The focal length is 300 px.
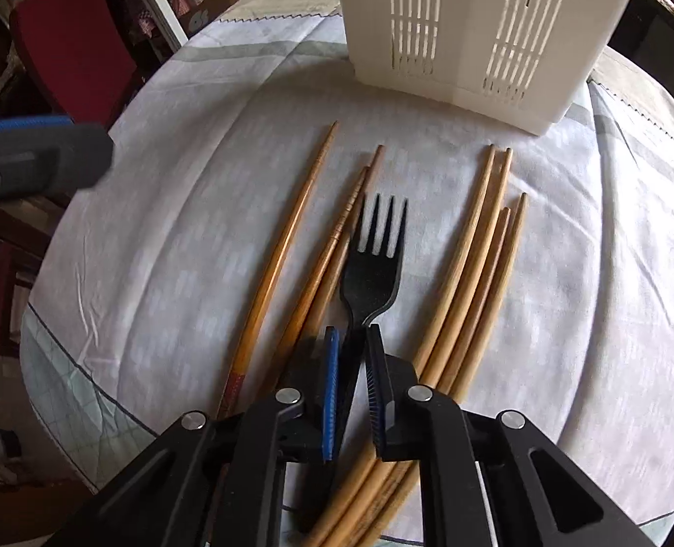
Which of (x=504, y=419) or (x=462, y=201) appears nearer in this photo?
(x=504, y=419)

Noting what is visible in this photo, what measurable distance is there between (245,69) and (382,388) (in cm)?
24.0

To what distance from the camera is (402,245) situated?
13.8 cm

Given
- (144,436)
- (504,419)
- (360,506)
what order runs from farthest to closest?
(144,436), (360,506), (504,419)

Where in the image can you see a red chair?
(74,39)

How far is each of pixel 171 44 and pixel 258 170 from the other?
71.3 cm

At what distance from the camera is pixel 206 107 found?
0.610 ft

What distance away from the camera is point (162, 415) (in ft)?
0.436

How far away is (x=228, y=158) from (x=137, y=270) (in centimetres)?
8.9

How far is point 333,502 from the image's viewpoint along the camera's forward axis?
0.360ft

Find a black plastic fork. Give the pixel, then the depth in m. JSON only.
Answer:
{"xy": [372, 279], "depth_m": 0.134}

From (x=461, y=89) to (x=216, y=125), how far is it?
159mm

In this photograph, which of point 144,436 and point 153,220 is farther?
point 153,220

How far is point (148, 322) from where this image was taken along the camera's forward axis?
0.148 m

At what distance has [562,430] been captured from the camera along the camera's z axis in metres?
0.103

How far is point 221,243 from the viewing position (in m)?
0.153

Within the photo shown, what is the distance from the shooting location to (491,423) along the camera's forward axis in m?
0.069

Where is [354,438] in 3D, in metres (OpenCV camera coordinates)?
(0.007, 0.073, 0.119)

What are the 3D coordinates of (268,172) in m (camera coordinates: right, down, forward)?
(-0.039, -0.056, 0.160)
